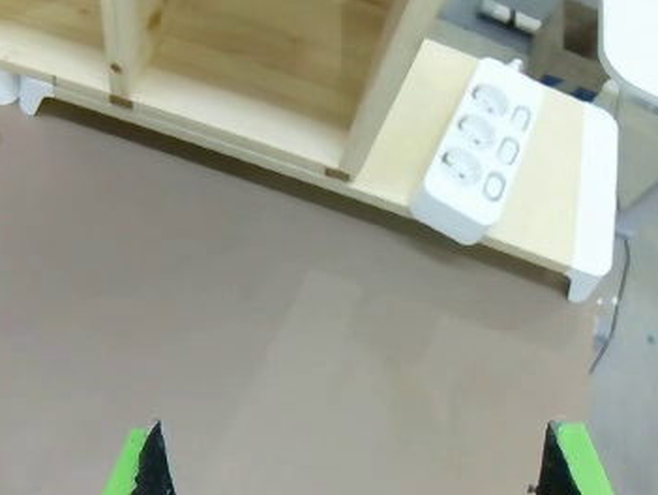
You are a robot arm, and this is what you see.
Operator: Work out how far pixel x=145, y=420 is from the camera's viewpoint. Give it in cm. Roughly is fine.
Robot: 50 centimetres.
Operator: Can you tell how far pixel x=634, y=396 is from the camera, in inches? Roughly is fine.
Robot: 64 inches.
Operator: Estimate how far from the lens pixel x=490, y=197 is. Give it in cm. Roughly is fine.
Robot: 54 centimetres.
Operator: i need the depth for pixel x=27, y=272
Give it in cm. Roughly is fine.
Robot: 53 centimetres.
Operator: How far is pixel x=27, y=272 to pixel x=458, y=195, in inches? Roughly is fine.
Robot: 14 inches.
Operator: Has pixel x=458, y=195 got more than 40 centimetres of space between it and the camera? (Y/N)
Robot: Y.
